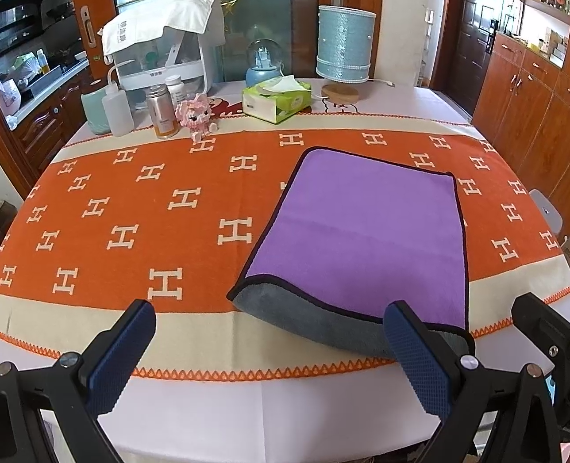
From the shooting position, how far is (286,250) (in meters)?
0.345

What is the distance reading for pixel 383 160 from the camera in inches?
18.38

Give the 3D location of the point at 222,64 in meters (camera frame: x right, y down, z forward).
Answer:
(-0.188, -0.523, 0.722)

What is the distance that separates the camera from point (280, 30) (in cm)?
67.1

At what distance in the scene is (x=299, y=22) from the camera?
2.145 ft

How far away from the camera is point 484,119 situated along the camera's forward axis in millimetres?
1664

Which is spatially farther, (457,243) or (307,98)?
(307,98)

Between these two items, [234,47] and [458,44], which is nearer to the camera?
[234,47]

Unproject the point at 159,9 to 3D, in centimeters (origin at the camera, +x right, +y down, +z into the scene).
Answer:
(-28.5, -52.7, 43.1)

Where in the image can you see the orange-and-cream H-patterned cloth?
[126,208]

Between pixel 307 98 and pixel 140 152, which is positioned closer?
pixel 140 152

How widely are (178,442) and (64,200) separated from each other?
479 millimetres

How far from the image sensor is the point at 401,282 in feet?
1.037

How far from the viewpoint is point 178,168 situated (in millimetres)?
456

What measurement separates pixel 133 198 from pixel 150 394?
0.314 metres

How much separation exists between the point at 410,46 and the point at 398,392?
3.020 ft

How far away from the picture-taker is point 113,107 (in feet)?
1.599

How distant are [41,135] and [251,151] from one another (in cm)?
148.0
